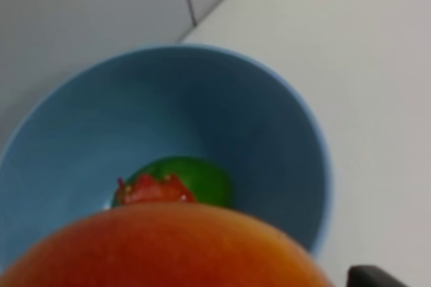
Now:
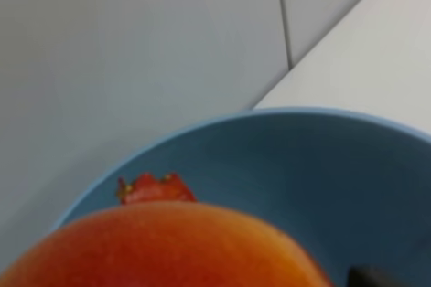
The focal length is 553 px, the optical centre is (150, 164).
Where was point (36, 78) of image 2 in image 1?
[7, 36]
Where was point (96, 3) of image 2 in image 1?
out of view
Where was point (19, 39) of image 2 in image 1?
out of view
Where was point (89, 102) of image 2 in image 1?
[43, 55]
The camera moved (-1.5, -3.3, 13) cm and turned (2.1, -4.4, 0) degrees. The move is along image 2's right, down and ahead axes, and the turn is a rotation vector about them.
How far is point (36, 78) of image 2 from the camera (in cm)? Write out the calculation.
Same point in image 1: (7, 36)
Lens distortion: small
Corrected for the turn = (7, 36) rotated by (-2.1, 4.4, 0) degrees = (52, 59)
Disparity in y = 59 - 78 = -19 px
Pixels from centre = 59 - 164 = -105 px
Depth = (focal length * move down - pixels from centre * move ahead) / disparity = (553 * (-3.3) - (-105) * 13) / (-19) = (-1824.9 - (-1365)) / (-19) = -459.9 / (-19) = 24.2 cm
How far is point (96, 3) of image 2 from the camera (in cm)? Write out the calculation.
Same point in image 1: out of view, so can't triangulate
Estimated depth: about 25.5 cm
